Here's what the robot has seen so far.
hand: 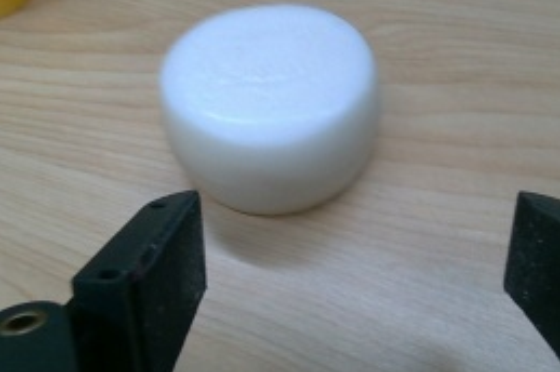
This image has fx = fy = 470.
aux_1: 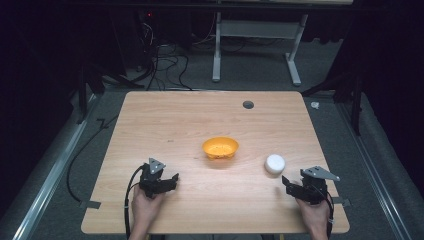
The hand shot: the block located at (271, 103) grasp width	61 millimeters
